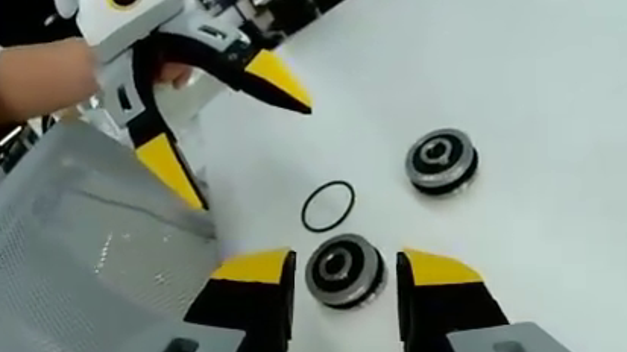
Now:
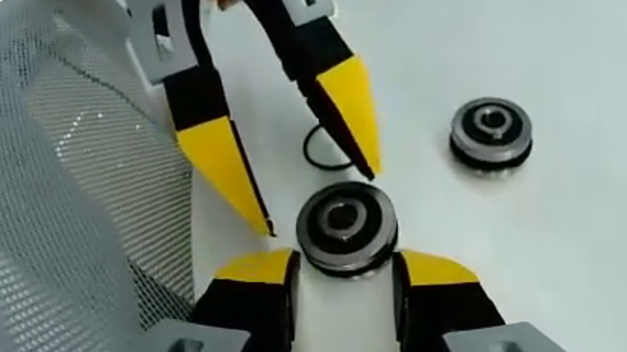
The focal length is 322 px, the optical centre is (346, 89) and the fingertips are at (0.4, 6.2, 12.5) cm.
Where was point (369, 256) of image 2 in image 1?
[359, 286]
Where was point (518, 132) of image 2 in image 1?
[460, 153]
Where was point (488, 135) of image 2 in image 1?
[435, 165]
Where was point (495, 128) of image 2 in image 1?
[440, 157]
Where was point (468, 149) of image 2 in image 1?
[423, 181]
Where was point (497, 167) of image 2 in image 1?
[452, 186]
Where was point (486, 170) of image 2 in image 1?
[444, 192]
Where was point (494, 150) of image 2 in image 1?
[444, 175]
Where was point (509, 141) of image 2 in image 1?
[455, 162]
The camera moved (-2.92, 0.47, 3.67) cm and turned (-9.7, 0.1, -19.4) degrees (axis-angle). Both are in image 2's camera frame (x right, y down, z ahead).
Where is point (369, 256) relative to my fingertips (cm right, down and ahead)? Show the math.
In image 1: (359, 286)
Lens distortion: too large to triangulate
Depth by eye ≈ 10.8 cm
Right of the camera ≈ 0.8 cm
Down from the camera ≈ 6.2 cm
Offset = (right, down, depth) − fingertips = (0.8, 6.2, 10.8) − (0.4, 6.2, 12.5) = (0.4, 0.0, -1.7) cm
Between the fingers? yes
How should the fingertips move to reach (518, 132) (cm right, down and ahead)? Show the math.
In image 1: (460, 153)
Lens distortion: too large to triangulate
Depth by eye ≈ 13.4 cm
Right of the camera ≈ 8.0 cm
Down from the camera ≈ 2.0 cm
Offset = (right, down, depth) − fingertips = (8.0, 2.0, 13.4) − (0.4, 6.2, 12.5) = (7.6, -4.2, 0.9) cm
Between the fingers? no
